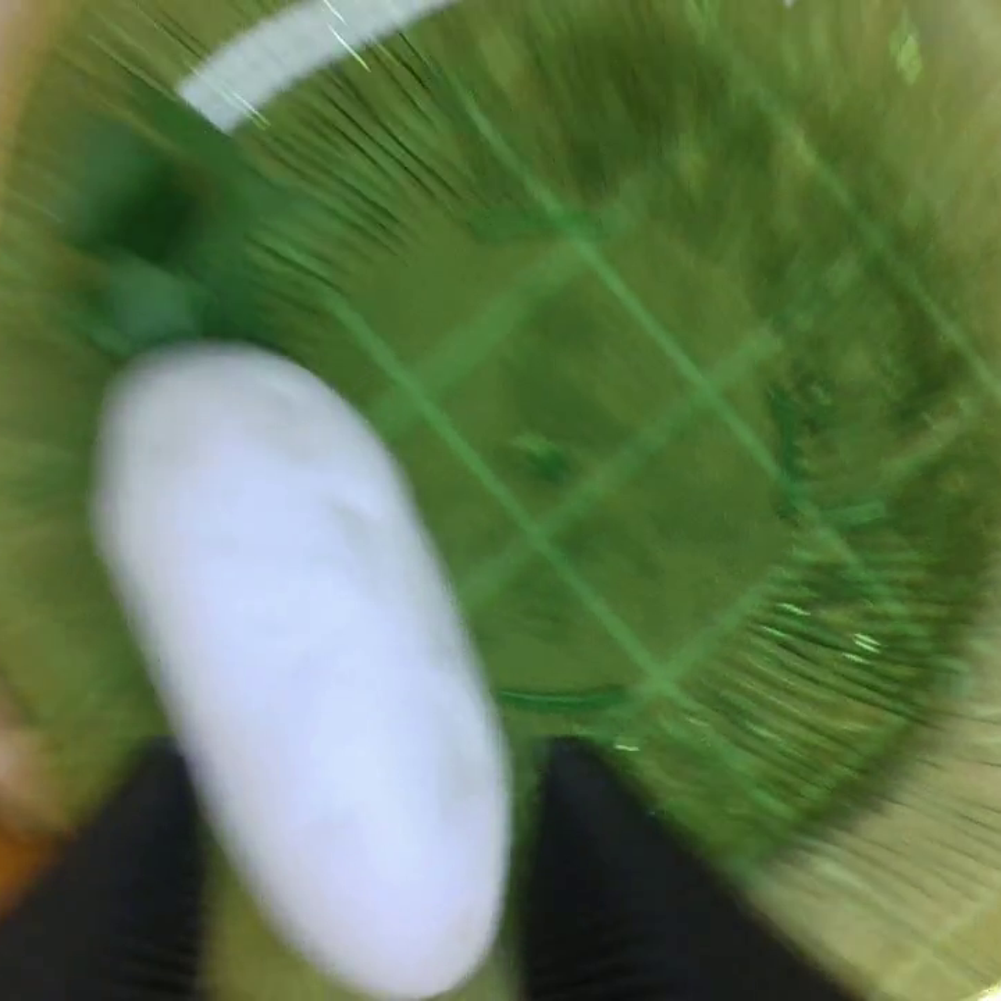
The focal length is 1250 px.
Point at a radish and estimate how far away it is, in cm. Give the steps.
Location: (289, 627)
Opposite edges: (172, 722), (457, 609)
Span in pixels = sqrt((457 - 172)^2 + (722 - 609)^2) = 307 px
True span: about 5.2 cm
Depth = focal length * true span / span in pixels = 1250 * 5.2 / 307 = 21.2 cm
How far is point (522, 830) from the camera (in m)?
0.244
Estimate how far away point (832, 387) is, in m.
0.247
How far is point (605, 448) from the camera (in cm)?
24.5
